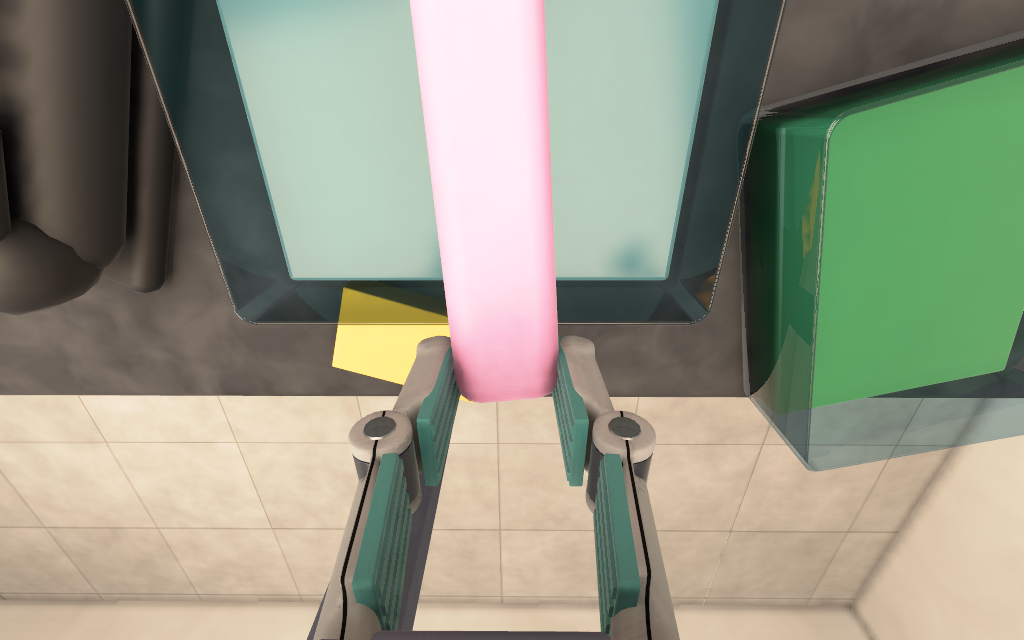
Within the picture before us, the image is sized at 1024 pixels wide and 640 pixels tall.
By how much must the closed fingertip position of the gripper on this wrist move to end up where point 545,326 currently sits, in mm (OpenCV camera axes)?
(12, -21, -9)

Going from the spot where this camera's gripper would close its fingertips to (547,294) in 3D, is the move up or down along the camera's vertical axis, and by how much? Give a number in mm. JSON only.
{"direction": "up", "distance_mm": 31}

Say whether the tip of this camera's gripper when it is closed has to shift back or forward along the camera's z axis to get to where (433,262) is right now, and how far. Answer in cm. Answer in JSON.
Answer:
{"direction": "forward", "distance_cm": 16.4}

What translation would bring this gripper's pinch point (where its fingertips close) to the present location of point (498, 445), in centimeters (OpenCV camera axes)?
(-4.4, 40.7, 126.4)

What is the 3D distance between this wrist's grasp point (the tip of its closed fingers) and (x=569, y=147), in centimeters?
18.9

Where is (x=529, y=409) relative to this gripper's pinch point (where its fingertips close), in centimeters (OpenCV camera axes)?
(5.9, 26.8, 119.2)

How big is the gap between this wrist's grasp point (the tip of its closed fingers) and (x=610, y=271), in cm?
19.1

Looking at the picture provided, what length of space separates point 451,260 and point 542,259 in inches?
1.04

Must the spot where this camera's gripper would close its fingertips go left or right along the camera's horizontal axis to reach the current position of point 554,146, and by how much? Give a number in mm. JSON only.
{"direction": "right", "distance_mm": 29}

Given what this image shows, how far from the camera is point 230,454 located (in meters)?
1.427

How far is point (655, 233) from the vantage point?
287 mm

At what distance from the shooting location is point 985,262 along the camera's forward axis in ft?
0.969

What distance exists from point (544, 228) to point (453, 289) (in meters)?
0.032

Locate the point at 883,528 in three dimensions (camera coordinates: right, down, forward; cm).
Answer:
(143.7, 80.6, 157.8)

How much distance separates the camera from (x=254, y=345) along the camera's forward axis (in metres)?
0.383

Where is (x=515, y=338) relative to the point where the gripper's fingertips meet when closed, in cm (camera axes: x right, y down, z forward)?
(0.3, -1.7, -1.0)

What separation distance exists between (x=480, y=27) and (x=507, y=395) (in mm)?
102

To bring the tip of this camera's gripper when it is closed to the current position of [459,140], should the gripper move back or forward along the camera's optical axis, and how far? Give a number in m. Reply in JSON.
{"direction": "back", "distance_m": 0.026}

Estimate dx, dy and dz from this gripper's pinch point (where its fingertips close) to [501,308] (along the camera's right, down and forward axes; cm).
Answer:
(-0.1, -2.6, -1.2)

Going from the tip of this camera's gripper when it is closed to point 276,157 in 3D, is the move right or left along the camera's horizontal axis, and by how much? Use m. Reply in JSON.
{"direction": "left", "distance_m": 0.151}
